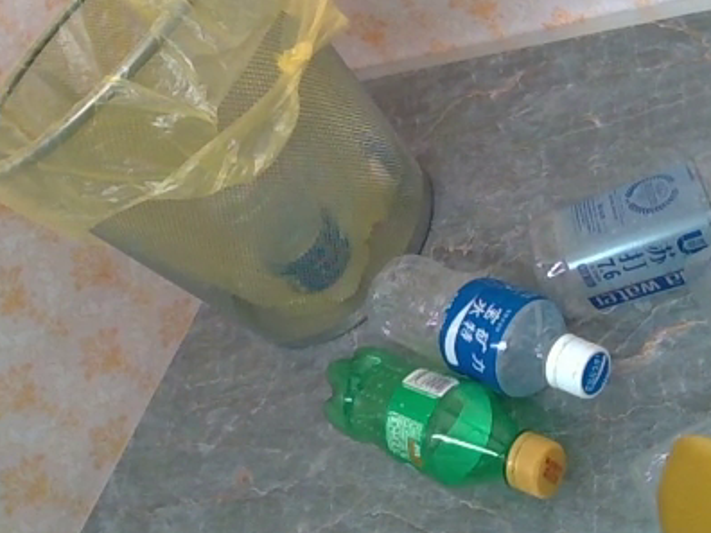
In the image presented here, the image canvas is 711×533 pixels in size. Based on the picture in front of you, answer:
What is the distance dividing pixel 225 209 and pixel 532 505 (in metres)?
0.25

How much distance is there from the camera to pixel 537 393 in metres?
0.44

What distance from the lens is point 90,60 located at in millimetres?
575

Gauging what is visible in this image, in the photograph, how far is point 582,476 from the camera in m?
0.40

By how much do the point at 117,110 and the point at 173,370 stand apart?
14.41 inches

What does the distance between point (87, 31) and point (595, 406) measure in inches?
19.05

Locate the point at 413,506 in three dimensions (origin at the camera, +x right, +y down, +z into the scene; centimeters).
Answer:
(3.5, 14.9, 45.3)

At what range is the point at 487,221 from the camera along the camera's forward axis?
1.788 ft

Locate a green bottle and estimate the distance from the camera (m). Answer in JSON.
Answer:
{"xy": [444, 422], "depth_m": 0.402}

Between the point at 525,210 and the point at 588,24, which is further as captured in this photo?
the point at 588,24

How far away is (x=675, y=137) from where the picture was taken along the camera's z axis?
48.3 centimetres

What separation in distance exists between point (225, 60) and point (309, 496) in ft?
1.00

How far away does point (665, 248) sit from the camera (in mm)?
390

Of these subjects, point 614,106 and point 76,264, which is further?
point 76,264

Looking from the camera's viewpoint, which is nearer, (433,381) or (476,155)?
(433,381)

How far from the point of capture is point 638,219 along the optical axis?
1.306ft

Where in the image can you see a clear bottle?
(489,332)

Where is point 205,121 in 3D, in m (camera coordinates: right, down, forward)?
(-0.085, -0.083, 0.389)

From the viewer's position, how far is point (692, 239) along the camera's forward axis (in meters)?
0.38
